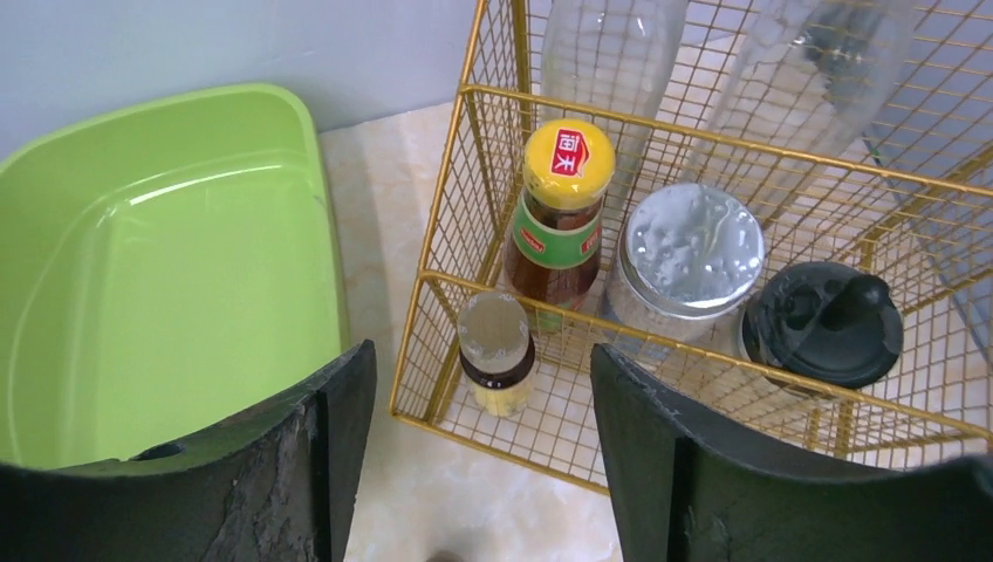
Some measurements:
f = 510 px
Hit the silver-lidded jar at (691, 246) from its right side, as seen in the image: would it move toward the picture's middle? yes
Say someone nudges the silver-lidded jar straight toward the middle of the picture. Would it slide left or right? left
